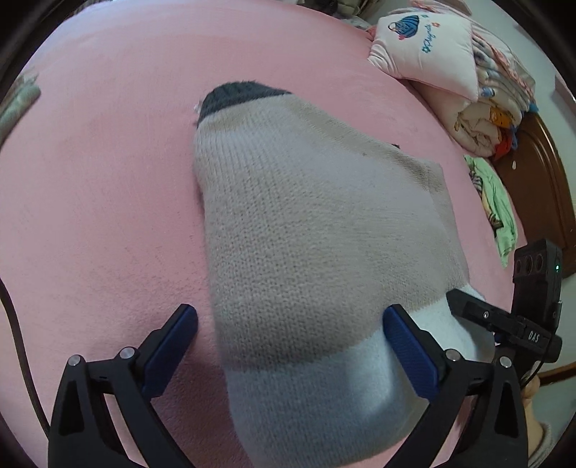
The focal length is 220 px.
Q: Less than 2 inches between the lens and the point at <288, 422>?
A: No.
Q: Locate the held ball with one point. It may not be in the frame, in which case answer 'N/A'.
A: N/A
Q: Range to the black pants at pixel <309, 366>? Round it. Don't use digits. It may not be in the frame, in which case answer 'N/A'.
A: N/A
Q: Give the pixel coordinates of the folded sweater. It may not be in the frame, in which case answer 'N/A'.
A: <317, 252>
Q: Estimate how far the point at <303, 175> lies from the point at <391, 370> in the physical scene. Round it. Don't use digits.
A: Four inches.
